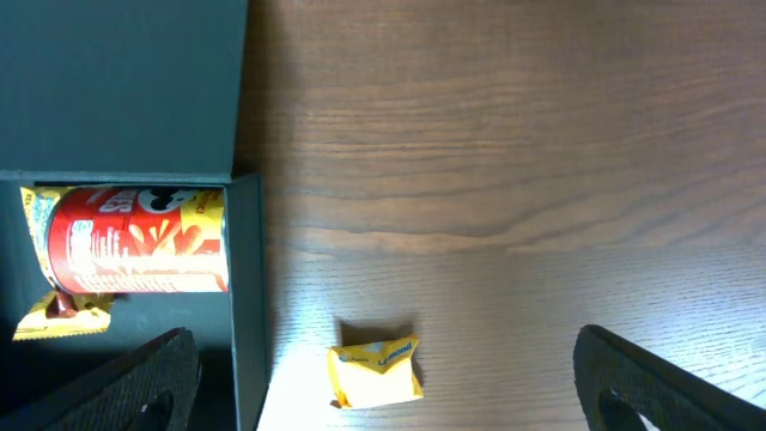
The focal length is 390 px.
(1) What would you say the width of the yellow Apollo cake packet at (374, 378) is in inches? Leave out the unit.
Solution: 2.5
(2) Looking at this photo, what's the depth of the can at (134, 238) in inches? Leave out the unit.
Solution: 8.7
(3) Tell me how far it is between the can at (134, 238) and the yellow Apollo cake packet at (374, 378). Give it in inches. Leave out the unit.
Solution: 7.5
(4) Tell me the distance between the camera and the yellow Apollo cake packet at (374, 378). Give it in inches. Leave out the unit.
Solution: 11.6
